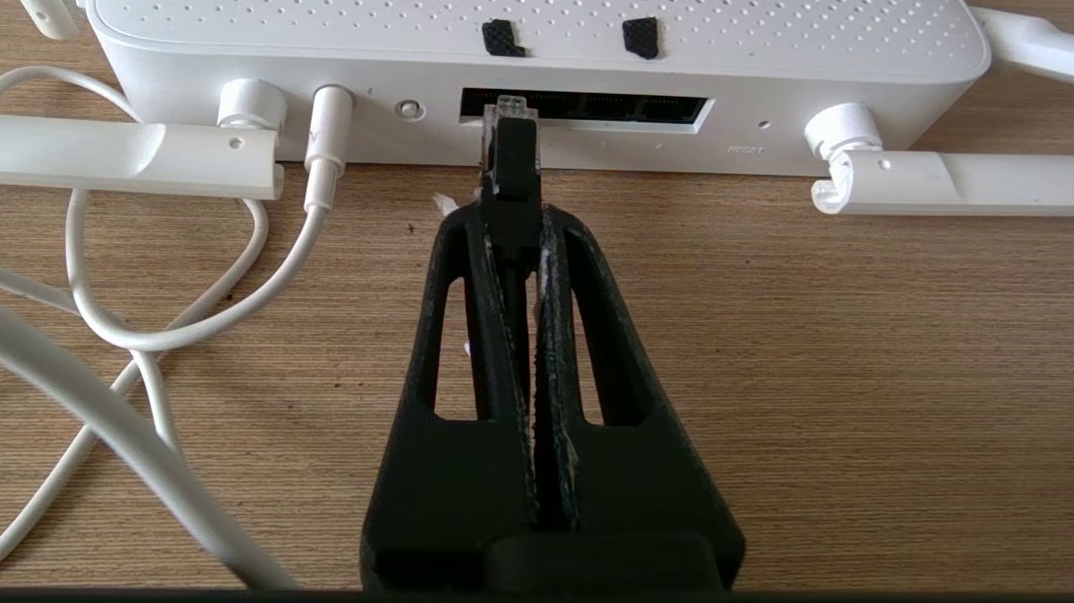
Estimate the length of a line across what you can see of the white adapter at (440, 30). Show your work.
True size ≈ 19.7 cm
Endpoints: (94, 30), (980, 30)
Apparent size = 980 - 94 = 886 px
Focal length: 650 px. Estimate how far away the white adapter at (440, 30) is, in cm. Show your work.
Distance from the camera = focal length × true size / apparent size = 650 × 19.7 / 886 = 14.5 cm
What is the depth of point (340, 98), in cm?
13.8
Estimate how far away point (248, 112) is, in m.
0.132
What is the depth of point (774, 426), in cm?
13.2
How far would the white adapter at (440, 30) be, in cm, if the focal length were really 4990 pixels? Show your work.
Distance from the camera = focal length × true size / apparent size = 4990 × 19.7 / 886 = 111.0 cm
